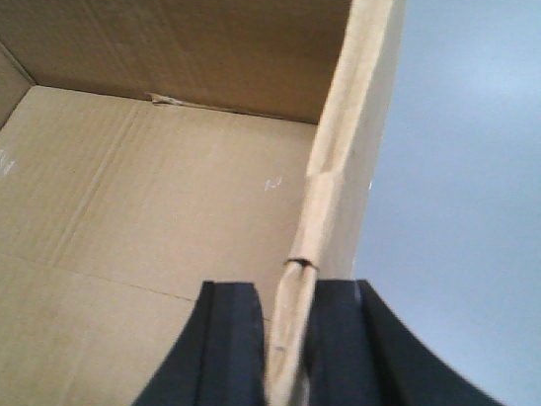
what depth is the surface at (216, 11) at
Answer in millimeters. around 276mm
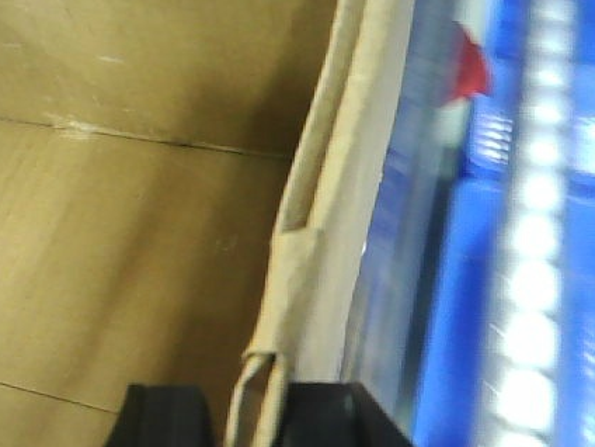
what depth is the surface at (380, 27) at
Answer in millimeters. around 138mm
